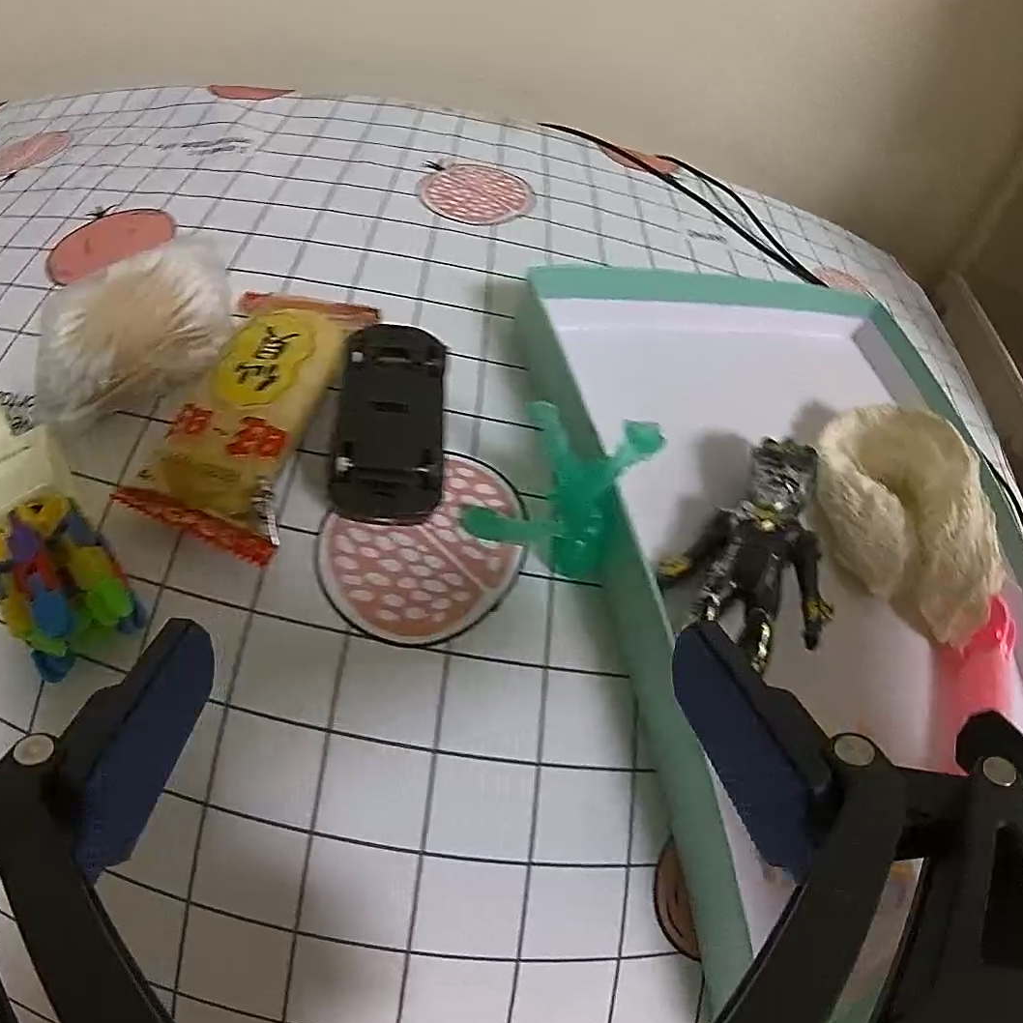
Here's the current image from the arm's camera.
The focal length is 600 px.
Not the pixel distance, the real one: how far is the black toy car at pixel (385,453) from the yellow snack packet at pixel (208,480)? Roughly 5.3 cm
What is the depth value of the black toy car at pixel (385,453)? Roughly 17.0 cm
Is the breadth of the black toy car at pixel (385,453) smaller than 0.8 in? No
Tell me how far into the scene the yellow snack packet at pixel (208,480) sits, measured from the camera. Roughly 16.4 cm
